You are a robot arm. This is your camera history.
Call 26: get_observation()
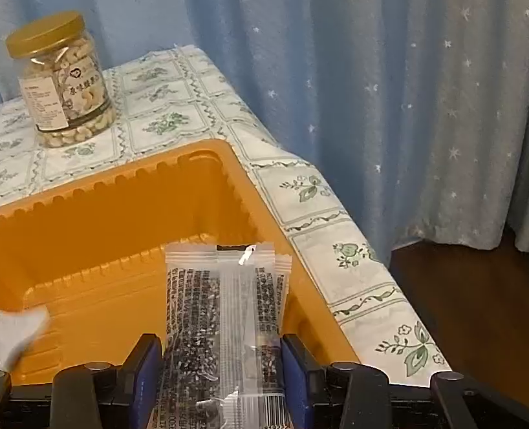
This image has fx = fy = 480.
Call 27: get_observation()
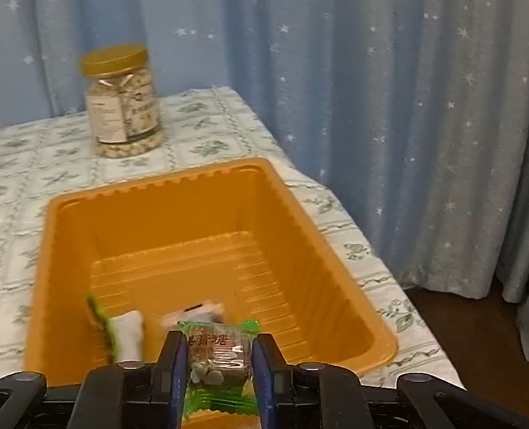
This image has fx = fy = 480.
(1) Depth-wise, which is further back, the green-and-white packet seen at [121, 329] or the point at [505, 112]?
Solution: point at [505, 112]
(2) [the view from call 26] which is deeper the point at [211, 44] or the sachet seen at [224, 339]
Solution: point at [211, 44]
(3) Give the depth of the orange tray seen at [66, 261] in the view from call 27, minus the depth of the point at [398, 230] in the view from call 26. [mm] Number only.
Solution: -960
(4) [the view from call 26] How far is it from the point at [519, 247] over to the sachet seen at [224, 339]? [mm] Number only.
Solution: 1390
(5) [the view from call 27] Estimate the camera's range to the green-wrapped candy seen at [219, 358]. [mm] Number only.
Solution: 130
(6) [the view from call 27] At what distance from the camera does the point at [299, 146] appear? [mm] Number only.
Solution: 1094
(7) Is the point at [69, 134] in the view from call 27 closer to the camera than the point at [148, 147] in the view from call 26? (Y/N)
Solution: N
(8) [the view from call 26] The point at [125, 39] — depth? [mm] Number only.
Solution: 733
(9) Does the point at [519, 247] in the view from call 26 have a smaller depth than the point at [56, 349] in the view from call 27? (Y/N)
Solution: N
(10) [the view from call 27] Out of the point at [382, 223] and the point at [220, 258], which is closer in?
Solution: point at [220, 258]
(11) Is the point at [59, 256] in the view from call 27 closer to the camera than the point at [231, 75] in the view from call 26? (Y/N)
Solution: Y
